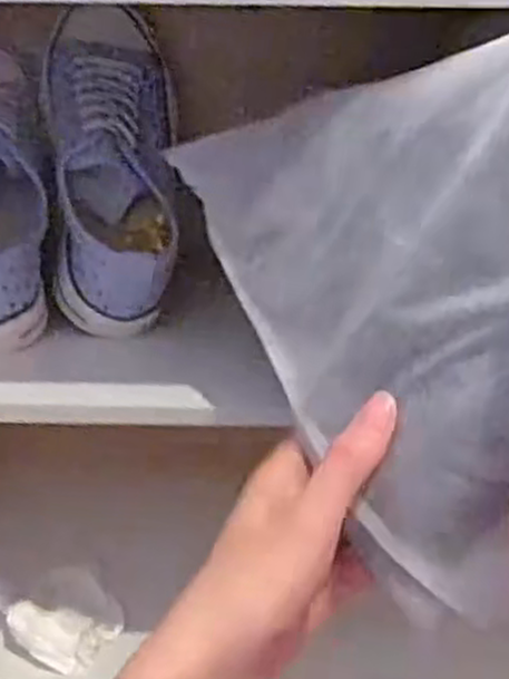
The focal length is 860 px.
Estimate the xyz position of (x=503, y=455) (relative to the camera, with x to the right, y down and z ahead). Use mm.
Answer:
(91, 43, 328)

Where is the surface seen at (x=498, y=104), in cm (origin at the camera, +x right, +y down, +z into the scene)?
(9.2, -8.9, 33.9)

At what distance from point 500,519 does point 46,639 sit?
1.218ft

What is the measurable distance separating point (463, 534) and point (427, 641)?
0.435 m

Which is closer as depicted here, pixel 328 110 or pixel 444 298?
pixel 444 298

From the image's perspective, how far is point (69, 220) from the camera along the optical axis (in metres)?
0.553

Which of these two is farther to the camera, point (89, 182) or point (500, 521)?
point (89, 182)

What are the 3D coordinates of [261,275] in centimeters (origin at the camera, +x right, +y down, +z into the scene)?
(0.3, -3.1, 42.7)

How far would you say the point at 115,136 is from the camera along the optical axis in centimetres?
56.5

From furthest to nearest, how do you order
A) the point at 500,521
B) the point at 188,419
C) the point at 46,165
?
the point at 46,165, the point at 188,419, the point at 500,521

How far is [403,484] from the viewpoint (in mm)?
347

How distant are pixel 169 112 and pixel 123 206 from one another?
0.365 feet

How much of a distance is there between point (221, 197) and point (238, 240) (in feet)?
0.107

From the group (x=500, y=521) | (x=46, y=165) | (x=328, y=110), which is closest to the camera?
(x=500, y=521)

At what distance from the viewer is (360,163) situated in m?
0.383

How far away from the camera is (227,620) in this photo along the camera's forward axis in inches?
12.81

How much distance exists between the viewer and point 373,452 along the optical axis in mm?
346

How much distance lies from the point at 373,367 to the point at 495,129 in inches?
4.04

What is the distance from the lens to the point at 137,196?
0.574 meters

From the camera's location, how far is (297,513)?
340 millimetres

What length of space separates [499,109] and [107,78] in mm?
342

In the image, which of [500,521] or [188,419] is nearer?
[500,521]

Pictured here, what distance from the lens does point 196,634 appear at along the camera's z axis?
12.87 inches
